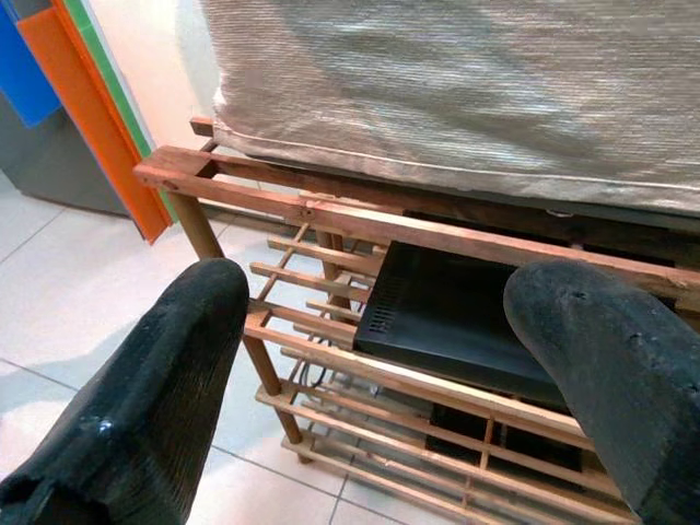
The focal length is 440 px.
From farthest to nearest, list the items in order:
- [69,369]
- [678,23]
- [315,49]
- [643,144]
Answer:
[69,369] → [315,49] → [643,144] → [678,23]

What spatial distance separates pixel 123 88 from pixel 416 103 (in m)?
1.022

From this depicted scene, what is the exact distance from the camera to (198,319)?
0.239ft

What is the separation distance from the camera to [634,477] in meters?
0.068

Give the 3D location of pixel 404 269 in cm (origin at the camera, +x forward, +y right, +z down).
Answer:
(45.1, 5.7, 1.4)

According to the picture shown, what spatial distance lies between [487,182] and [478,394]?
0.713ft

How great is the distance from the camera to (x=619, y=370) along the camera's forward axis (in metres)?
0.068

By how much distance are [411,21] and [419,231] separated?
0.117 meters

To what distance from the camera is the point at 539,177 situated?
0.231m

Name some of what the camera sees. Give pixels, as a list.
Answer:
- black box (458,318)

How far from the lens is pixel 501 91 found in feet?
0.689

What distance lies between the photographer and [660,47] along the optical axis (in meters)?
0.177

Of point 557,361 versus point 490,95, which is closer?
point 557,361

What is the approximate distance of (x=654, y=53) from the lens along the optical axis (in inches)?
7.03

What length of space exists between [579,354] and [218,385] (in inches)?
2.62

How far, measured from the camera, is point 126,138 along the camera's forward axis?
109.2 cm

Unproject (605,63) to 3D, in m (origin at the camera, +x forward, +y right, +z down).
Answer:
(0.187, 0.110, -0.082)

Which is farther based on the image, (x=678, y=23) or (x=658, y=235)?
(x=658, y=235)
